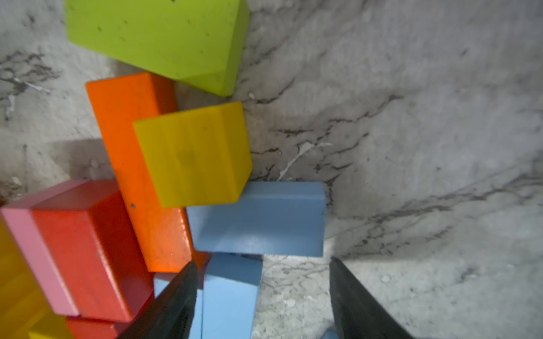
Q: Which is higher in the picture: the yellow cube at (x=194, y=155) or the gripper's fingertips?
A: The yellow cube at (x=194, y=155)
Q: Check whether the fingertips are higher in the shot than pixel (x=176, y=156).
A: No
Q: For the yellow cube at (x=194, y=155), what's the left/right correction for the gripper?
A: Left: 2.2 cm
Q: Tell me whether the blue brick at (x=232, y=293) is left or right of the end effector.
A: Left
